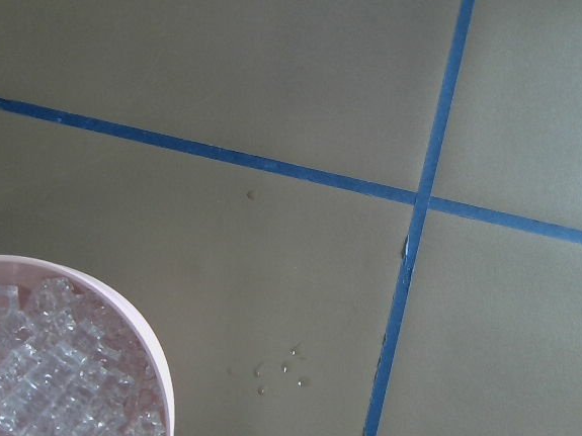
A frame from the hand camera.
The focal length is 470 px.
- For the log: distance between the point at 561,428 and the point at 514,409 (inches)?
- 1.5 inches
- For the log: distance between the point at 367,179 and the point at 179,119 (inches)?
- 6.1 inches
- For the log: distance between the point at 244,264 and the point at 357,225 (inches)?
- 3.7 inches
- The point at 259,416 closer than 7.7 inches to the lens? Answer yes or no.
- No
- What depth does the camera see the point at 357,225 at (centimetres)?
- 36.5 centimetres
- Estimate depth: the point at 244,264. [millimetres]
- 364 millimetres
